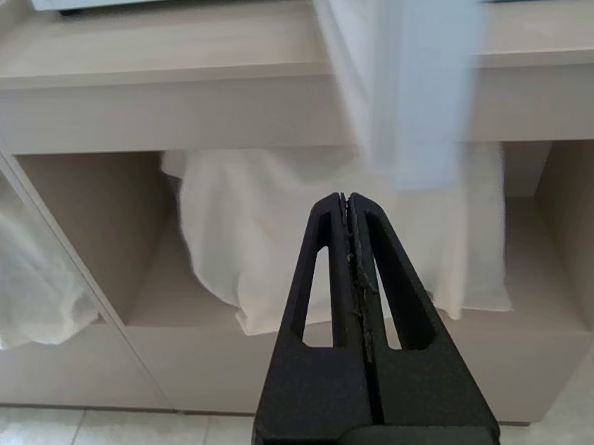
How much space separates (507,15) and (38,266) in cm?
84.4

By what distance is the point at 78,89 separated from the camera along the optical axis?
1.618 ft

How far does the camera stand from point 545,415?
1.038 metres

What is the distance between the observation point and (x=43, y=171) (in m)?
0.638

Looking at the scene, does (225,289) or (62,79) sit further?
(225,289)

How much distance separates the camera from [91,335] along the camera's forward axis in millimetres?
876

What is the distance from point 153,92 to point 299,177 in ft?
0.855

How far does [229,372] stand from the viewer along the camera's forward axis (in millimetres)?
936

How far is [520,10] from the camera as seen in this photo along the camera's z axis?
0.490 meters

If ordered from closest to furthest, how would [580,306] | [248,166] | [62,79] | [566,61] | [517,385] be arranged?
[566,61], [62,79], [248,166], [580,306], [517,385]

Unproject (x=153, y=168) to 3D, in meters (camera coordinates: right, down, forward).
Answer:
(-0.302, -0.115, 0.973)

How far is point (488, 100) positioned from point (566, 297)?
1.671 feet

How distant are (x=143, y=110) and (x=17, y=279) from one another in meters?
0.540

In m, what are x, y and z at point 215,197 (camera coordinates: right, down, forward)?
(-0.126, -0.039, 0.722)

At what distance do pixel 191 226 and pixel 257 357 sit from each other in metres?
0.299

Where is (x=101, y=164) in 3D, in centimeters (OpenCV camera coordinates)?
(-32.8, -9.9, 78.0)

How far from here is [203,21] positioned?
1.774 ft

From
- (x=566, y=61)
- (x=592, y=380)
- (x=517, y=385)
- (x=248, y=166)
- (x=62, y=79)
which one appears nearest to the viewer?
(x=566, y=61)

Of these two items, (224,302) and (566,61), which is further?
(224,302)

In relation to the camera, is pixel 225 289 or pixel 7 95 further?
pixel 225 289

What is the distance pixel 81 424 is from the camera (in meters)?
1.134

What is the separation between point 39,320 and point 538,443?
1.085 m

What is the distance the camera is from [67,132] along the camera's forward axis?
539 mm
